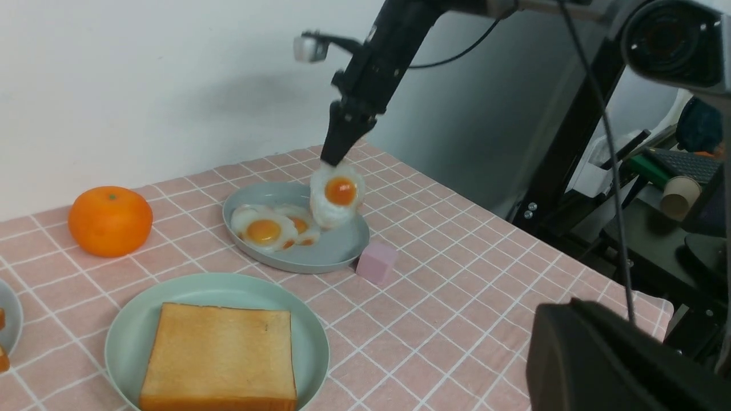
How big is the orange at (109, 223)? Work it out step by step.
Physical size ≈ 7.1 cm
Edges: (105, 257), (115, 187)
Size in the image = sqrt((115 - 105)^2 + (257 - 187)^2) = 71 px
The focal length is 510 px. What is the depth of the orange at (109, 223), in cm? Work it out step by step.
Depth = focal length * physical size / size in the image = 510 * 7.1 / 71 = 51.0 cm
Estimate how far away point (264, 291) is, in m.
0.544
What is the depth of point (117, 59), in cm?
54.1
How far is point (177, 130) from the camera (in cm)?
65.1
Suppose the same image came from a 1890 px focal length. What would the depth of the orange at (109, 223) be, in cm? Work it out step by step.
Depth = focal length * physical size / size in the image = 1890 * 7.1 / 71 = 189.0 cm
